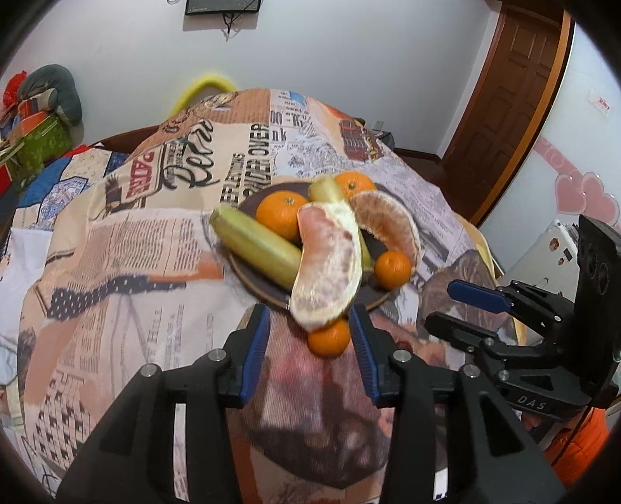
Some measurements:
<question>Tell me how far into the scene the dark plate at [248, 202] sits, measured from the camera. (in mm)</question>
<answer>I'd say 273 millimetres.</answer>
<question>Depth to the newspaper-print cloth at [155, 240], please. (in mm)</question>
<answer>About 218 millimetres from the camera.</answer>
<question>What is the direct line distance between the dark plate at [248, 202] and the newspaper-print cloth at [155, 240] (mm)?</question>
<answer>Approximately 118 millimetres.</answer>
<question>How far does the point at [304, 435] lie from the point of view of this shot (mm)?</question>
<answer>133 millimetres or so.</answer>
<question>Where along the depth axis is the long green stalk at [256, 242], counting from the camera (mm)?</question>
<answer>It's about 202 millimetres away.</answer>
<question>Along the viewing direction, how far away is the point at [451, 77] (mm)?</question>
<answer>It's 1399 millimetres away.</answer>
<question>Kindly provide the distance between the point at [275, 183] and the point at [304, 435]. (in mm)</question>
<answer>Roughly 323 millimetres.</answer>
